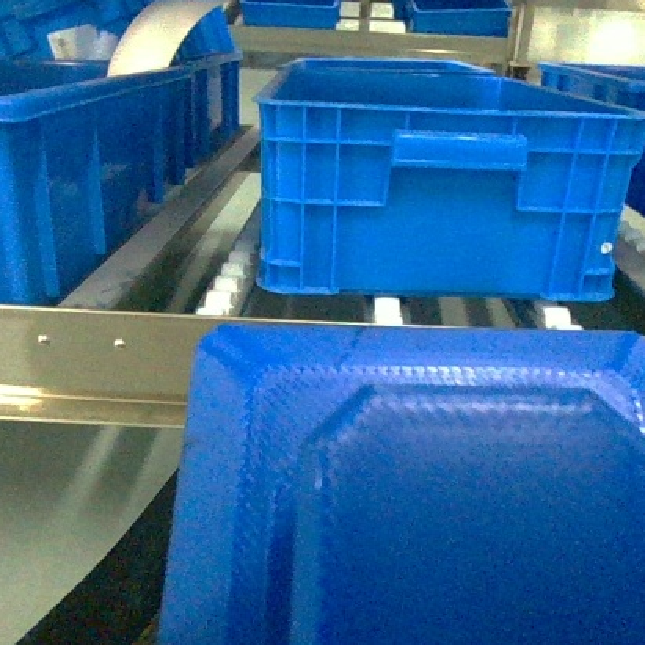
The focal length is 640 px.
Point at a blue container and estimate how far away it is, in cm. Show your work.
Position in the image: (444, 181)
Opposite edges: (262, 175), (628, 183)
Apparent span = √((628 − 262)² + (183 − 175)²) = 366 px
Actual span ≈ 28.4 cm
Distance from the camera = focal length × actual span ÷ apparent span = 640 × 28.4 ÷ 366 = 49.7 cm
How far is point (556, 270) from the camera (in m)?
0.522
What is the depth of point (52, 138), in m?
0.478
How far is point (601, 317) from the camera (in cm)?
57.7
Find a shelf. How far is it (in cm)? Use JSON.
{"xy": [13, 357], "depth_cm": 45.5}
